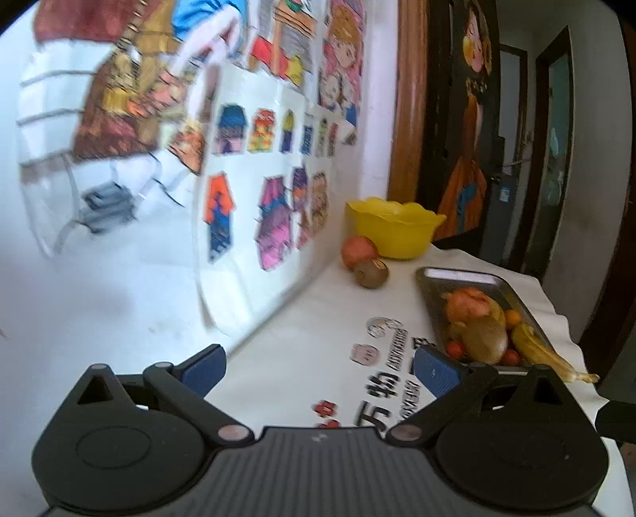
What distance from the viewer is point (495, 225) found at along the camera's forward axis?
179.2cm

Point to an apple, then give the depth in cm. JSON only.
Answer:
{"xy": [360, 251], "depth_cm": 52.9}

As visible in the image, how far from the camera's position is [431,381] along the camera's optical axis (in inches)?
4.63

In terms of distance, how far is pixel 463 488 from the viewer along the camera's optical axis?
0.037m

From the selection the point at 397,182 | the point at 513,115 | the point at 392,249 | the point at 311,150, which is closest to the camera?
the point at 311,150

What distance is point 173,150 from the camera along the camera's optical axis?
18.8 centimetres

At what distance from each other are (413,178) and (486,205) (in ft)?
3.402

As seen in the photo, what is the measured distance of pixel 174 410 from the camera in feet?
0.213

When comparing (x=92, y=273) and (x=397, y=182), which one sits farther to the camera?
(x=397, y=182)

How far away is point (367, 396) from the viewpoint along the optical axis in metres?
0.284

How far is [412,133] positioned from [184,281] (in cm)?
64.8

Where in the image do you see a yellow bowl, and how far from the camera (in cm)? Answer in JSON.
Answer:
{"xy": [394, 227], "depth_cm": 56.3}

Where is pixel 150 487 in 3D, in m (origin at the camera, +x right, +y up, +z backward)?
(-0.030, -0.038, -0.036)

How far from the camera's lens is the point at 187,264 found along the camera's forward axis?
0.776 ft

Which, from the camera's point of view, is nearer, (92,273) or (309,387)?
(92,273)

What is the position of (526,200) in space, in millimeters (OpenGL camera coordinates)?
(1765, 647, -2023)

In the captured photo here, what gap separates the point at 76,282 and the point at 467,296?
1.445 ft

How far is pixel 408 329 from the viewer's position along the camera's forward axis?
1.306ft

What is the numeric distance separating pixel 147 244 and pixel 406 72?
71.8cm
